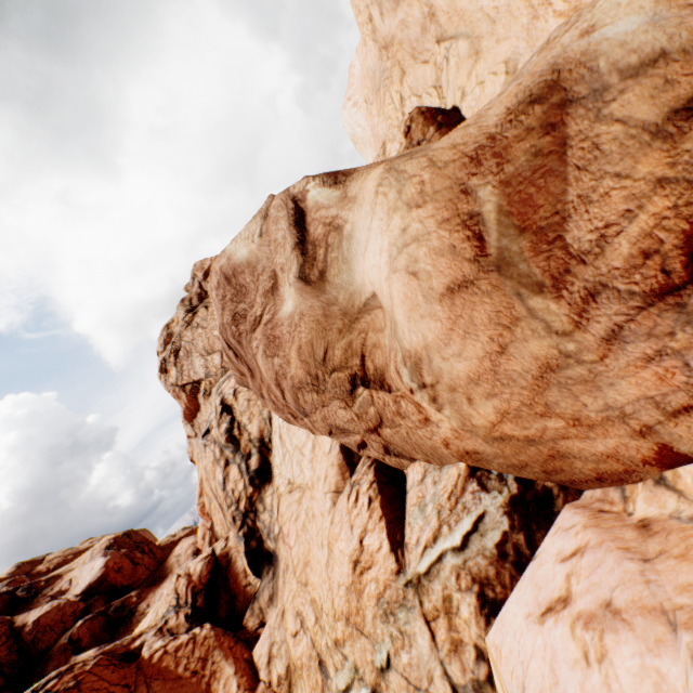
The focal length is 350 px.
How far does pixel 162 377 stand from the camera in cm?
4006

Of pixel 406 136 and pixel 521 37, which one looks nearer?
pixel 521 37

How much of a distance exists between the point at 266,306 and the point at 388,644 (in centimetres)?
972

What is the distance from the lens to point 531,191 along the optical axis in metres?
5.56

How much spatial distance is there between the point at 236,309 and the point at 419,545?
10.1 m

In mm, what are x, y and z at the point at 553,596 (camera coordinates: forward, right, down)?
(5359, 3207, 3860)

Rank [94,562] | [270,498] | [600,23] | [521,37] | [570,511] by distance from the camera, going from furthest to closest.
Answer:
1. [94,562]
2. [270,498]
3. [521,37]
4. [570,511]
5. [600,23]

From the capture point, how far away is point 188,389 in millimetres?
34531

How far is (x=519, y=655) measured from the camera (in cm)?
528

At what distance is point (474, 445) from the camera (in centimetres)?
716

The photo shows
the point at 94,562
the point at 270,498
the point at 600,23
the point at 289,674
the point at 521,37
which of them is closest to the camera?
the point at 600,23

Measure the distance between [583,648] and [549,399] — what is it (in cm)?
325

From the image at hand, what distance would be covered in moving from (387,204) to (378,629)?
29.7 feet

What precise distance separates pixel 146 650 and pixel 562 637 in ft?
43.9

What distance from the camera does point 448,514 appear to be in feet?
24.5

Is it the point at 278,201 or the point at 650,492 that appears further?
the point at 278,201

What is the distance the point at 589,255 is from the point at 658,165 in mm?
1467

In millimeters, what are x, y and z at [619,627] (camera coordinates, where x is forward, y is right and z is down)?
(4078, 3218, 3307)

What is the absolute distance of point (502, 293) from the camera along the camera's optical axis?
5375mm

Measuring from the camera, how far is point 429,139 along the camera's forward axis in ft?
32.6

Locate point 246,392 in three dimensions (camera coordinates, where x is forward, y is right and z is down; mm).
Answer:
(16531, -4779, 2196)

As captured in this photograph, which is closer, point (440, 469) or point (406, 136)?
point (440, 469)

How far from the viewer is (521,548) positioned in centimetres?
663
